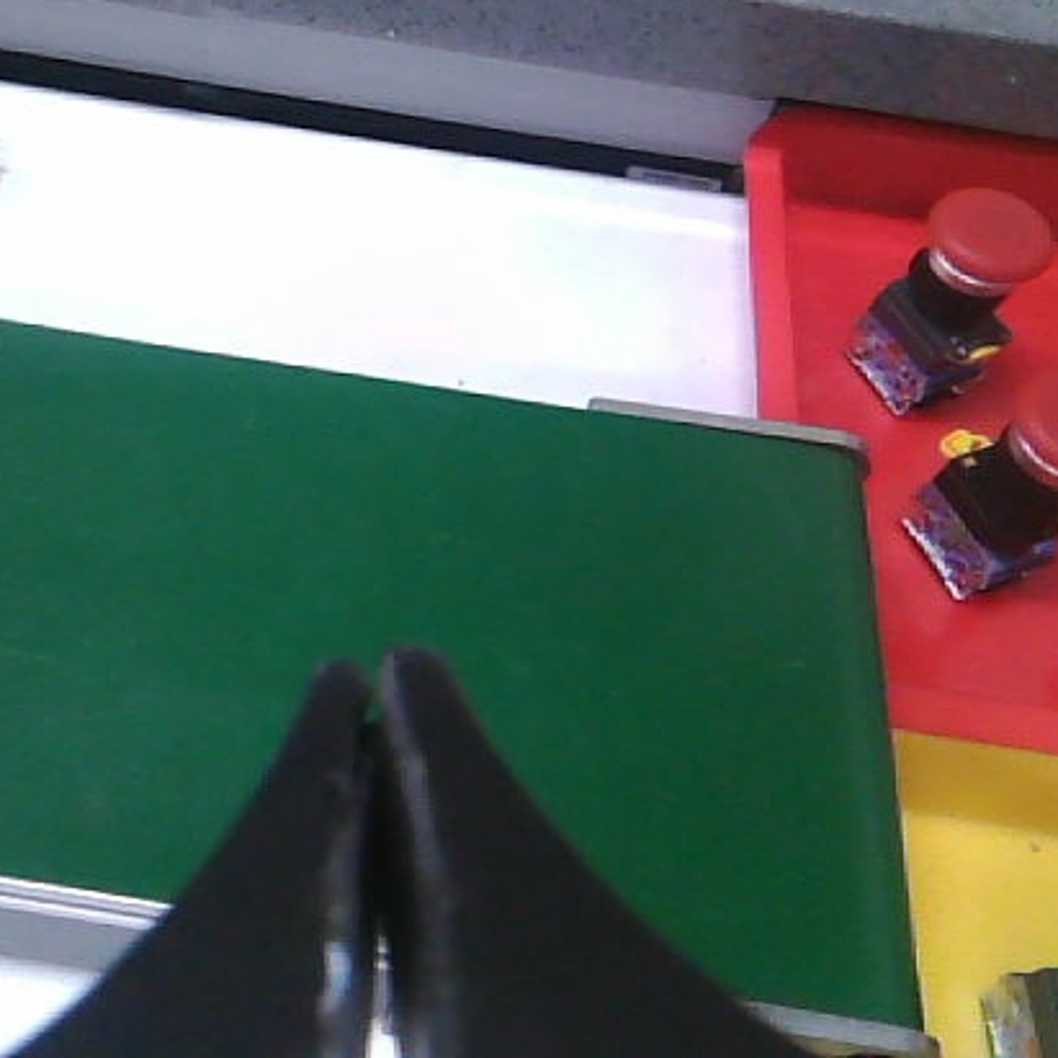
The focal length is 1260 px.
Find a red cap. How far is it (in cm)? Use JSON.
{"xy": [987, 232], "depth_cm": 39.2}
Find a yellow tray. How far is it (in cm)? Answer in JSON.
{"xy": [1046, 858], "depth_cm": 35.5}
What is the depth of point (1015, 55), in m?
0.430
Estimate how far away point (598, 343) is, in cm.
45.8
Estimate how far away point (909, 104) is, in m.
0.453
